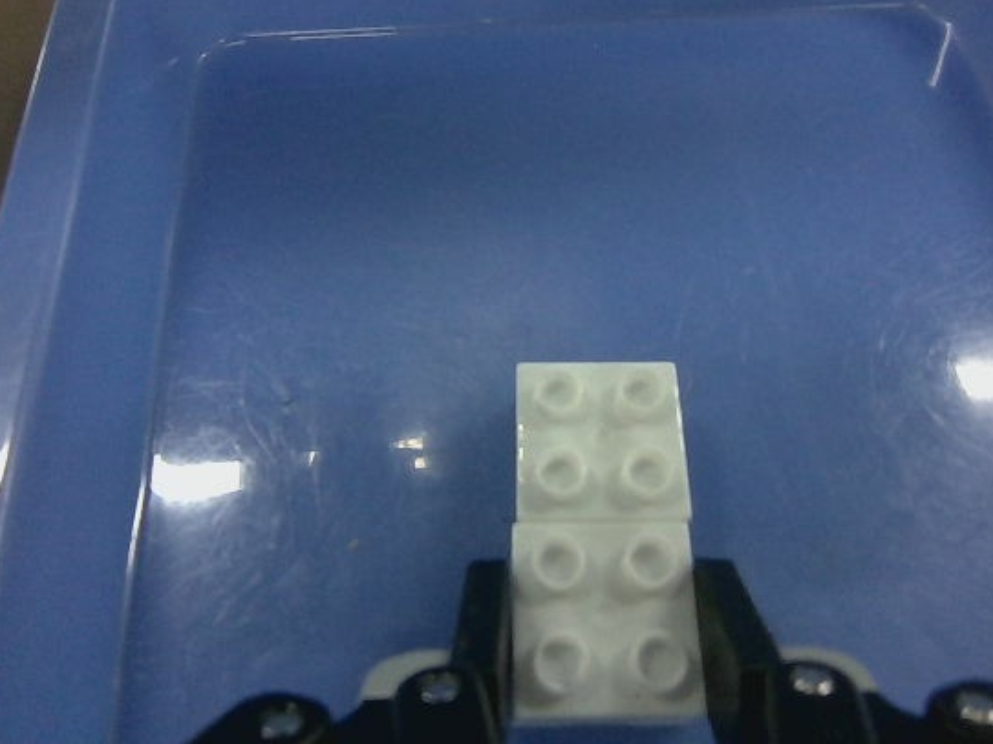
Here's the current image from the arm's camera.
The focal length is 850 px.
whats the distance gripper tips -> the blue tray seen at (x=364, y=150)
(in centimetres)
The blue tray seen at (x=364, y=150) is 13.1 cm away.
